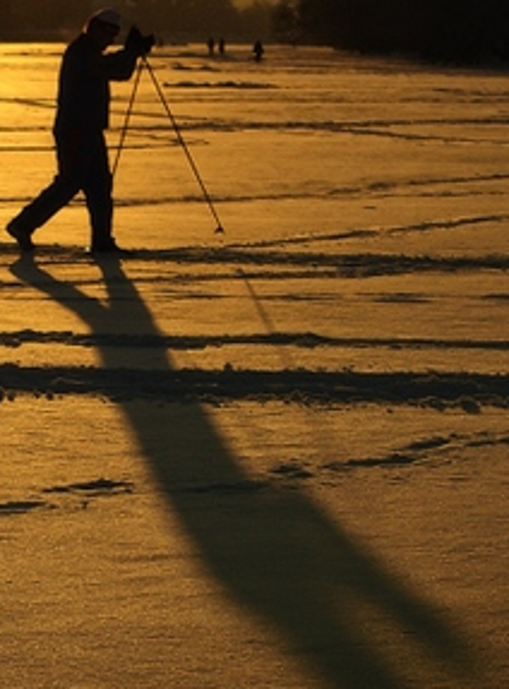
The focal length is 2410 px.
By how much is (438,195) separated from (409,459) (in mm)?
10395

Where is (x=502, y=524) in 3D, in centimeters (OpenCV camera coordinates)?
(66, 48, 637)

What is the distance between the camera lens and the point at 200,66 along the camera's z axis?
210ft

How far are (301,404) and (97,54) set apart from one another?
573cm

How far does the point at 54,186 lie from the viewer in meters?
13.7

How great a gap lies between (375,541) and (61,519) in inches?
34.4

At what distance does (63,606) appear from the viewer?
5540 millimetres

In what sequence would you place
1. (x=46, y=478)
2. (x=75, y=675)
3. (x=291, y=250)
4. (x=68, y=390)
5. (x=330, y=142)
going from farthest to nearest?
(x=330, y=142) > (x=291, y=250) > (x=68, y=390) > (x=46, y=478) > (x=75, y=675)

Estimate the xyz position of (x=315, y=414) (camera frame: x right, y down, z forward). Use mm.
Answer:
(209, 238, 8237)

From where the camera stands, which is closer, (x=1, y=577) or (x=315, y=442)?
(x=1, y=577)

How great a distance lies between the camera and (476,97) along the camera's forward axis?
38.5 m

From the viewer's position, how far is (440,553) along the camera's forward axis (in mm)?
6077

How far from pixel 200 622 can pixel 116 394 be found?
3322 millimetres

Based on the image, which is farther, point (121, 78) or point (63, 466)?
point (121, 78)

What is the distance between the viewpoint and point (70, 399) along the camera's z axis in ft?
28.1

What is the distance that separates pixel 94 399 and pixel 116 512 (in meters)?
1.98

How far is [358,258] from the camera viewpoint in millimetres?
13347

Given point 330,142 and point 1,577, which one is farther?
point 330,142

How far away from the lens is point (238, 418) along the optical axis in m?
8.18

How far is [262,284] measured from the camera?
1217 centimetres

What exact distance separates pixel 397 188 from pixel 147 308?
7.37 metres

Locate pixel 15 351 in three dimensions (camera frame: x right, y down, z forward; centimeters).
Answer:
(-96, 3, 974)

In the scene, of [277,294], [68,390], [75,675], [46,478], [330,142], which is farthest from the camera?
[330,142]
